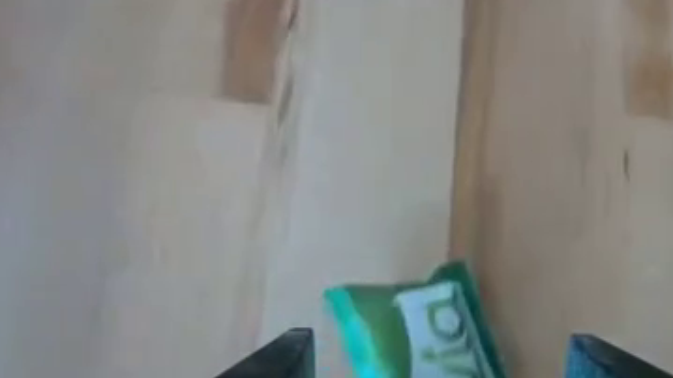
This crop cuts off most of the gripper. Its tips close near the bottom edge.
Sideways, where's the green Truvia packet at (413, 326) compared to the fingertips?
6 millimetres left

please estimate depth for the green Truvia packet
124 millimetres

